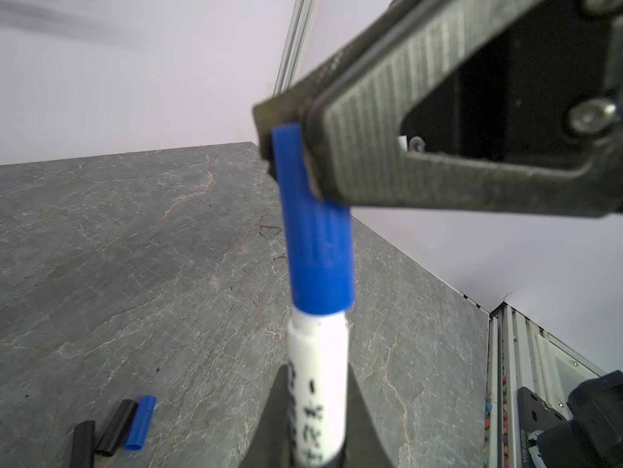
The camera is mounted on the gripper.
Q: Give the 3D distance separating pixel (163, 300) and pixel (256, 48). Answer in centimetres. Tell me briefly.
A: Around 56.1 centimetres, point to point.
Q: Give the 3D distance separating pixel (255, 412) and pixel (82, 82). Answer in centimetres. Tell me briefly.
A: Around 49.7 centimetres, point to point.
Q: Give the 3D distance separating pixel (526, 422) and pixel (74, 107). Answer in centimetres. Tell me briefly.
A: Around 78.5 centimetres, point to point.
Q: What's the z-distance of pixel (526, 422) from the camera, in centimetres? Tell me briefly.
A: Approximately 36.6 centimetres.
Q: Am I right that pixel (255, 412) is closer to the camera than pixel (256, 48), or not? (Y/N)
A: Y
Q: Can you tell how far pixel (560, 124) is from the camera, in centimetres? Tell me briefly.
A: It's 6.1 centimetres away.
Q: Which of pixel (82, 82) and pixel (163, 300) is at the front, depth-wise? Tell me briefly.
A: Pixel (163, 300) is closest.
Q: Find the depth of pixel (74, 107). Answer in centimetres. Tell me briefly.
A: Estimated at 39.9 centimetres.
